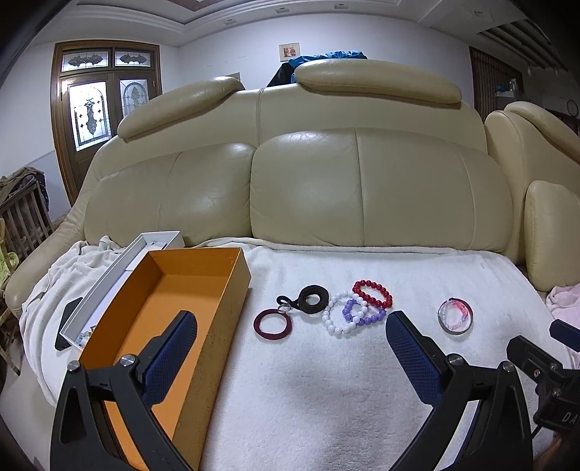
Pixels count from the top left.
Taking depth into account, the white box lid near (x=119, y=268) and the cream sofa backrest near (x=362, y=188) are 55cm apart.
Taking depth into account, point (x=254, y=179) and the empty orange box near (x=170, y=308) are 33cm apart.
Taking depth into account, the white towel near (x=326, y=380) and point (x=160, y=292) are 31cm apart.
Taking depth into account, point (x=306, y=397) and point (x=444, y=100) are 76cm apart.
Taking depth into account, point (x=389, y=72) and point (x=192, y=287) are 69cm apart.
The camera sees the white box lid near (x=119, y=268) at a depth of 40cm.
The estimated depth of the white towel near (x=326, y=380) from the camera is 21cm.
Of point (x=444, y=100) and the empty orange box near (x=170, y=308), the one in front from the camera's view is the empty orange box near (x=170, y=308).
